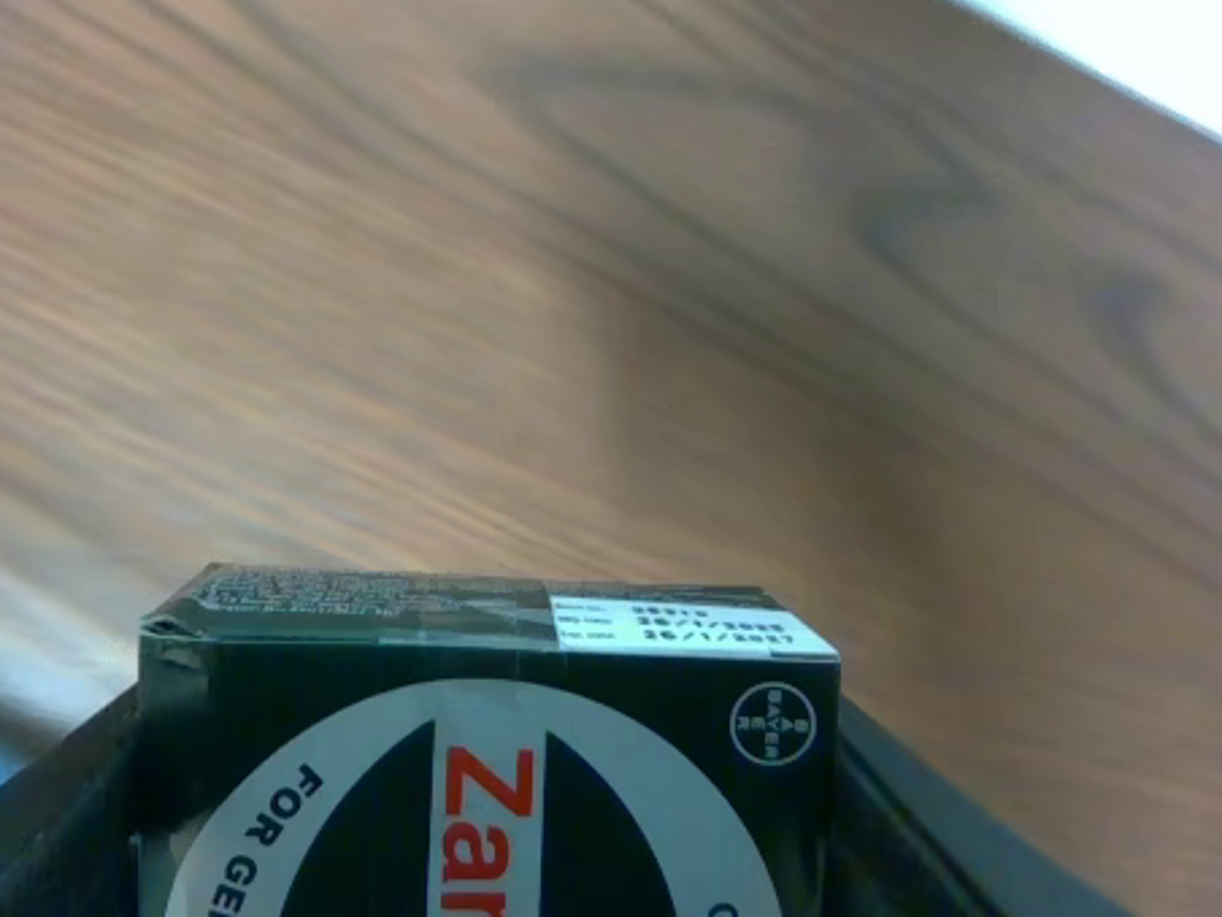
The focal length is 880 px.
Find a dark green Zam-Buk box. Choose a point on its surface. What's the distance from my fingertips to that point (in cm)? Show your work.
Where the fingertips would meet: pixel (485, 748), depth ≈ 9.5 cm
Dark green Zam-Buk box: pixel (436, 742), depth ≈ 7.4 cm
Forward = object depth - fingertip depth = 7.4 - 9.5 = -2.1 cm
Right of the fingertips ≈ -0.4 cm
Down from the fingertips ≈ -0.8 cm
Straight-line distance = √(forward² + right² + down²) = √((-2.1)² + (-0.4)² + (-0.8)²) = 2.3 cm
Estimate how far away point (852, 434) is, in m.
0.293
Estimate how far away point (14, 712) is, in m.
0.256
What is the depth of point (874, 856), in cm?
7.2
